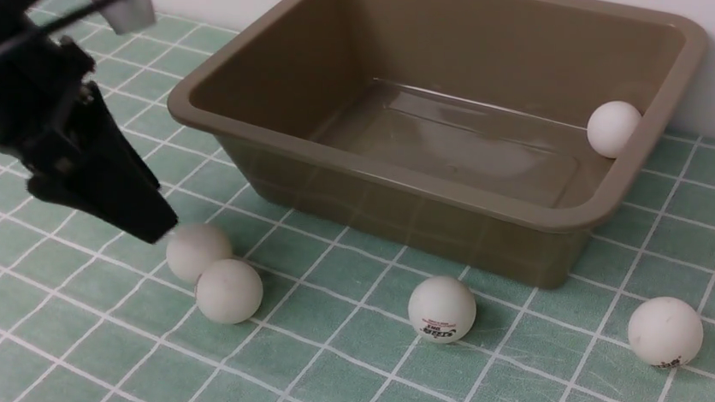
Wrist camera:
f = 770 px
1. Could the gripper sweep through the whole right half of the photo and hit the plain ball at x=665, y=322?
Yes
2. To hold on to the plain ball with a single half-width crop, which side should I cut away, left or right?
Left
